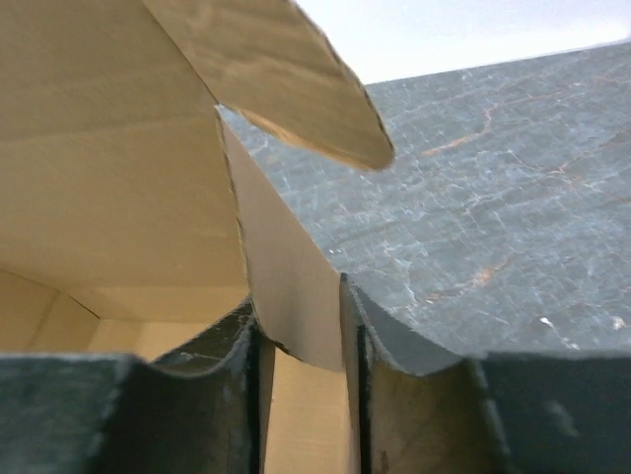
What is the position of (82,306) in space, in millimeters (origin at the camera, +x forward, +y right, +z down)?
(340, -206, 61)

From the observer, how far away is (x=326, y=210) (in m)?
0.405

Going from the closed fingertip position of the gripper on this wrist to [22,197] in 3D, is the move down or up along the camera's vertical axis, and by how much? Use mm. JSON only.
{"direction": "up", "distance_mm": 38}

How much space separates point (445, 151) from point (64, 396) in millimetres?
442

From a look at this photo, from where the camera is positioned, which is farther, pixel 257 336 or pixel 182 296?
pixel 182 296

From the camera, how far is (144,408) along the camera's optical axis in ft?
0.122

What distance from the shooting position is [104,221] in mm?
195

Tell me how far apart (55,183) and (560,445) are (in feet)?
0.642

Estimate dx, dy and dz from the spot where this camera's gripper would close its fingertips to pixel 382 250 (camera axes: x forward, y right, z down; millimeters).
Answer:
(210, 66, -6)

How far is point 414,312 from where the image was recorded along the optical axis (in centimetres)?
31.4

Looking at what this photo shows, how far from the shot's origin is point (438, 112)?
0.473 m

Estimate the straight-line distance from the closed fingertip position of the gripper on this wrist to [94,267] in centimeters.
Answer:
17.7

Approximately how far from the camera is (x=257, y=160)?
48.3 centimetres

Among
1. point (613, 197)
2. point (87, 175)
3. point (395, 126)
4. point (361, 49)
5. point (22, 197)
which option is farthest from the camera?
point (361, 49)

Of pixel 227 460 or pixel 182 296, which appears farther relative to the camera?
pixel 182 296

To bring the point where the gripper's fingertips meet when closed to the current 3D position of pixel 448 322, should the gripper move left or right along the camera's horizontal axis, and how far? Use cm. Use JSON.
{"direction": "right", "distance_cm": 10.8}

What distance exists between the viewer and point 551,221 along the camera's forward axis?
34.2 centimetres

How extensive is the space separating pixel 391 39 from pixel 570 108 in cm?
24.4

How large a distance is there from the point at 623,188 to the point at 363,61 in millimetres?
361

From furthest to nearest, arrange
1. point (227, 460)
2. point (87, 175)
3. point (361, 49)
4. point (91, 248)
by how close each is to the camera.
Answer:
1. point (361, 49)
2. point (91, 248)
3. point (87, 175)
4. point (227, 460)

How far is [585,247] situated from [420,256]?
135 mm

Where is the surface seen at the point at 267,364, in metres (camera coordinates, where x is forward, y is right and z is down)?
(0.103, -0.012, 0.034)

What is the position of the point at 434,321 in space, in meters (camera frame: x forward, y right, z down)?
(0.306, 0.096, 0.067)

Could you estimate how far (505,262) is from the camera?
0.327 meters

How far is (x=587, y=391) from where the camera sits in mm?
32

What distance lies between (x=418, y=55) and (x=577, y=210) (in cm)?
32.0

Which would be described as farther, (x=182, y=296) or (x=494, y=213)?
(x=494, y=213)
